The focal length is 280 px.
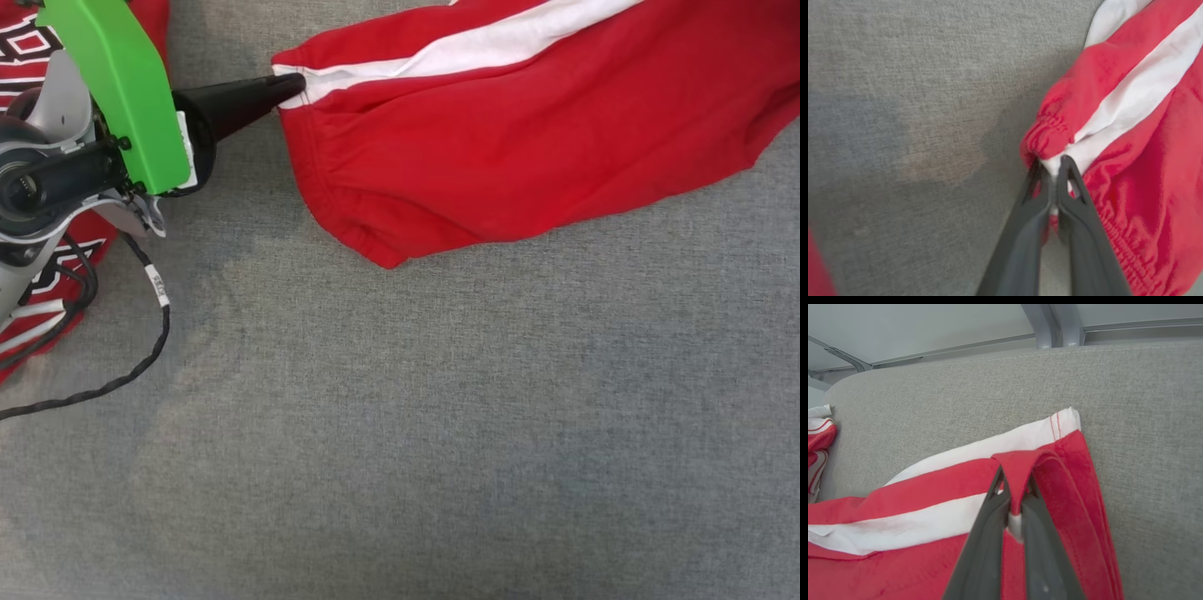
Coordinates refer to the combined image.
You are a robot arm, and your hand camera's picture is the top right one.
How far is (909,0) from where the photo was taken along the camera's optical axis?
5.29 inches

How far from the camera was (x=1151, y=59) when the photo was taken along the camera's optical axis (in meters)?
0.197

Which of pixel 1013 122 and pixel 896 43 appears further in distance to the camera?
pixel 1013 122

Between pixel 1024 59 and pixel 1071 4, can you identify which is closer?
pixel 1024 59

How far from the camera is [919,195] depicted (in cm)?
13.2

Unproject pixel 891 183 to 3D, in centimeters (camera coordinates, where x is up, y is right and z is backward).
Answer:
(-1.5, -4.9, -12.7)

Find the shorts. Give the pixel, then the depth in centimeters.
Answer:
(1170, 140), 18.8 centimeters

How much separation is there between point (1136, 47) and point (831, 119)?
0.624 feet

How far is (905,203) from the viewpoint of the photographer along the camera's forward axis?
129 mm

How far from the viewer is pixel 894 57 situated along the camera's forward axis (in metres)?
0.130

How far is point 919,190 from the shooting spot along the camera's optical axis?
0.132 metres

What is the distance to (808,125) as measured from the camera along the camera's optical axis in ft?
0.377

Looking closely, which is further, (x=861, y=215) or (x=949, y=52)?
(x=949, y=52)

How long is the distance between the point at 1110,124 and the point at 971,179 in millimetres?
94

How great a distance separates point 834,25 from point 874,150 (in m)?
0.053

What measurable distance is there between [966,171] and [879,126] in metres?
0.044

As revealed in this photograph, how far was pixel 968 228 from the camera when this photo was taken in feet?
0.467

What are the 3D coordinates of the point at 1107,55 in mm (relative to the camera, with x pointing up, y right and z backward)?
(62, 69, -178)
